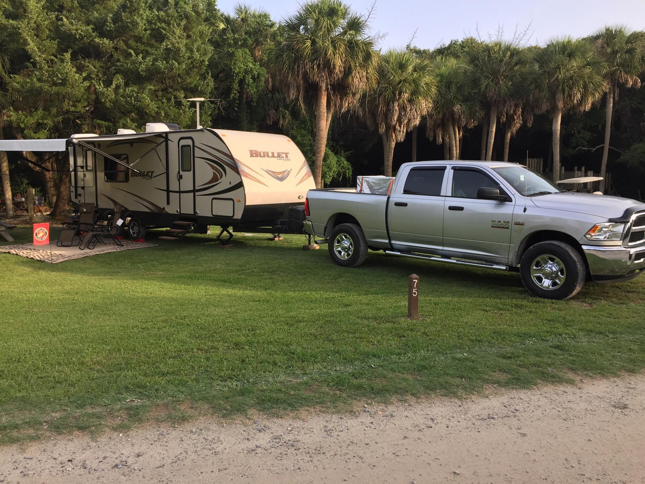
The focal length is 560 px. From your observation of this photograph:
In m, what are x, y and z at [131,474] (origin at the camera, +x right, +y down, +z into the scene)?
(-1.15, 1.40, 3.38)

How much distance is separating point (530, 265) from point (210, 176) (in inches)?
316

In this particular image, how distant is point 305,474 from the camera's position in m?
3.40

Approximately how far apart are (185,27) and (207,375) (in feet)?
67.3

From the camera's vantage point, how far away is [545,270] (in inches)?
307

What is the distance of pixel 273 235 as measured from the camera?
15773 mm

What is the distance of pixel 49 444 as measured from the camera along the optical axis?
3715 mm

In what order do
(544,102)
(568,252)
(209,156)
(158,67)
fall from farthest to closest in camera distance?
(544,102), (158,67), (209,156), (568,252)

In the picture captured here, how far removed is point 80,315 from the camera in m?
6.91

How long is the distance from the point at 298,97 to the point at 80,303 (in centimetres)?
1565

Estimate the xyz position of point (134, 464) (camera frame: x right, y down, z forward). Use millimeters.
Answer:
(-1170, 1385, 3479)

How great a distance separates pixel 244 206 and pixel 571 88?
65.6 ft

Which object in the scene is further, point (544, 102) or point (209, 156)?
point (544, 102)

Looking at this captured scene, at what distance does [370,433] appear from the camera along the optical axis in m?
3.90

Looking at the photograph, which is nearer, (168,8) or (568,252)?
(568,252)

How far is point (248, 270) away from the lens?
10453mm

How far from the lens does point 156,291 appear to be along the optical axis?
848cm

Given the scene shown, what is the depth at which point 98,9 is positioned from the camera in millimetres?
21016

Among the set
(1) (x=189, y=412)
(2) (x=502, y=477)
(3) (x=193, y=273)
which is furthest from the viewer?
(3) (x=193, y=273)

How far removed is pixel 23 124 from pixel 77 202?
349 centimetres

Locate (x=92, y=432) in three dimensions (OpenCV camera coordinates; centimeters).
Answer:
(-160, 132, 389)

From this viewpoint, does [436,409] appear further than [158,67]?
No

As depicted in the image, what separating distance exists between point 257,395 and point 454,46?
1427 inches
